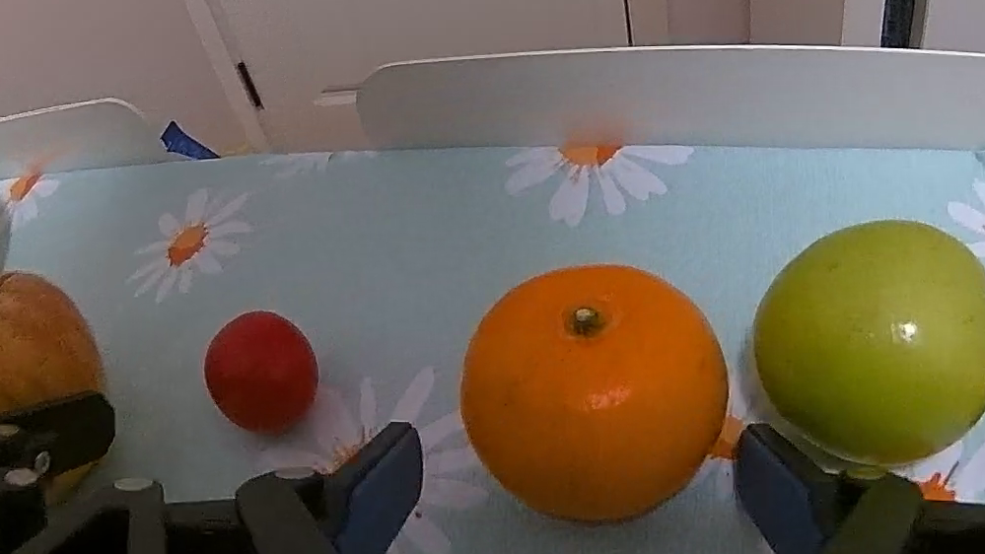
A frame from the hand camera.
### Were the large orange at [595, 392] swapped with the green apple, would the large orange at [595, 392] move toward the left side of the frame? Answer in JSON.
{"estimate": "no"}

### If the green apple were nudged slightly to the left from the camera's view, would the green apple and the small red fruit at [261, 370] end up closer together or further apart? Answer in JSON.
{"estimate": "closer together"}

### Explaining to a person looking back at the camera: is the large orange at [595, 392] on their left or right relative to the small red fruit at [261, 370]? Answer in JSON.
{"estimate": "left"}

